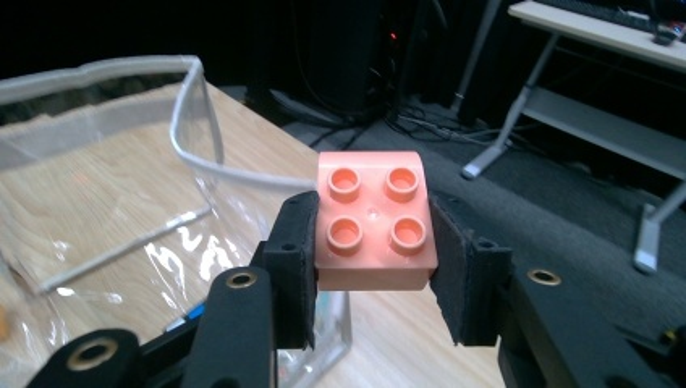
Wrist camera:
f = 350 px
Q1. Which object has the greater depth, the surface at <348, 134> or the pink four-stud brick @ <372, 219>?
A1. I'd go with the surface at <348, 134>.

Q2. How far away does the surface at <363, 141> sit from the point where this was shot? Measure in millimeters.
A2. Depth: 1762 millimeters.

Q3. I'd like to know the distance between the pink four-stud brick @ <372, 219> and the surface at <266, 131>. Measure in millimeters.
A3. Around 530 millimeters.

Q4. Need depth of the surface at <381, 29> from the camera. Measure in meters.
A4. 1.572 meters, roughly.

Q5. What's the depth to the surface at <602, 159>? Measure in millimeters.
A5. The camera is 1807 millimeters from the surface at <602, 159>.

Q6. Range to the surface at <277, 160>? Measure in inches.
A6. It's about 21.3 inches away.

